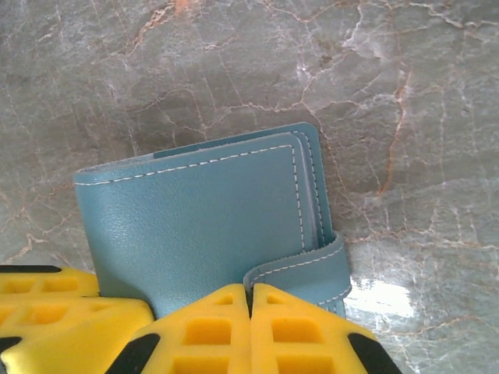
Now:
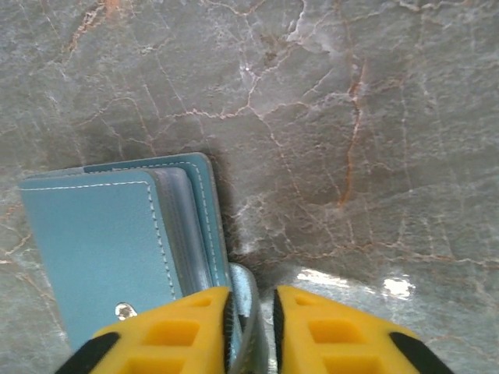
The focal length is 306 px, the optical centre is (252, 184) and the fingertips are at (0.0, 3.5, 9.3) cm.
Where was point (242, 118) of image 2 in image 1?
[295, 112]
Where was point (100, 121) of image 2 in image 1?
[157, 110]
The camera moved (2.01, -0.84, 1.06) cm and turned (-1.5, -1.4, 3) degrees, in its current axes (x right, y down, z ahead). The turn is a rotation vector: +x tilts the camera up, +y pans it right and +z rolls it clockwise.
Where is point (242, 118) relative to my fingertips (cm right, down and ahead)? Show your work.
Match in image 1: (295, 112)
Lens distortion: small
Without the rotation = (295, 112) rotated by (1.5, 1.4, -3) degrees = (299, 101)
Disparity in x = 299 - 242 = 57 px
Pixels from centre = 299 - 252 = 47 px
Depth = (focal length * move right - pixels from centre * move ahead) / disparity = (306 * 2.01 - 47 * 1.06) / 57 = (615.06 - 49.82) / 57 = 565.24 / 57 = 9.9 cm
Right of the camera = (x - centre x) * depth / focal length = (242 - 252) * 9.9 / 306 = -0.3 cm
Down from the camera = (y - centre y) * depth / focal length = (118 - 184) * 9.9 / 306 = -2.1 cm
Offset = (right, down, depth) - fingertips = (-0.3, -2.1, 9.9) - (0.0, 3.5, 9.3) = (-0.3, -5.6, 0.6) cm
Between the fingers? no
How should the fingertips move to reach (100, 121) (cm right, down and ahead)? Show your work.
Match in image 1: (157, 110)
Lens distortion: small
Without the rotation = (157, 110) rotated by (1.5, 1.4, -3) degrees = (161, 107)
Disparity in x = 161 - 100 = 61 px
Pixels from centre = 161 - 252 = -91 px
Depth = (focal length * move right - pixels from centre * move ahead) / disparity = (306 * 2.01 - (-91) * 1.06) / 61 = (615.06 - (-96.46)) / 61 = 711.52 / 61 = 11.7 cm
Right of the camera = (x - centre x) * depth / focal length = (100 - 252) * 11.7 / 306 = -5.8 cm
Down from the camera = (y - centre y) * depth / focal length = (121 - 184) * 11.7 / 306 = -2.4 cm
Offset = (right, down, depth) - fingertips = (-5.8, -2.4, 11.7) - (0.0, 3.5, 9.3) = (-5.8, -5.9, 2.4) cm
Between the fingers? no
